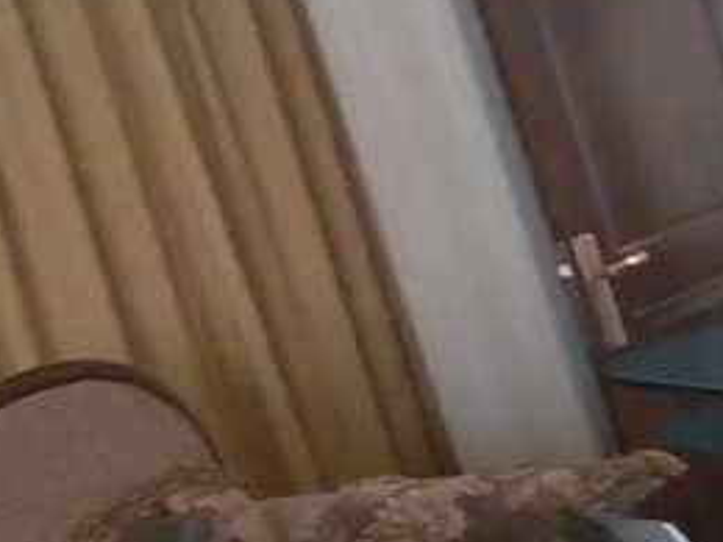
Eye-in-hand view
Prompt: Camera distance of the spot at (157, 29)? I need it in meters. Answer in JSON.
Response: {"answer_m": 2.795}

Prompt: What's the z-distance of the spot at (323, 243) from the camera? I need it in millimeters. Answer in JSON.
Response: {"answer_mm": 2983}

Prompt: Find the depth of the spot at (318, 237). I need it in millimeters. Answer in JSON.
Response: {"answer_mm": 2981}

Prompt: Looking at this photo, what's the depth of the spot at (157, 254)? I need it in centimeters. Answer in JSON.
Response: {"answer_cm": 267.1}

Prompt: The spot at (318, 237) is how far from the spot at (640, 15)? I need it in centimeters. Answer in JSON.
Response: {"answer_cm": 103.5}

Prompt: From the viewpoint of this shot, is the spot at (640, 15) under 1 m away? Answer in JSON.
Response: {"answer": false}

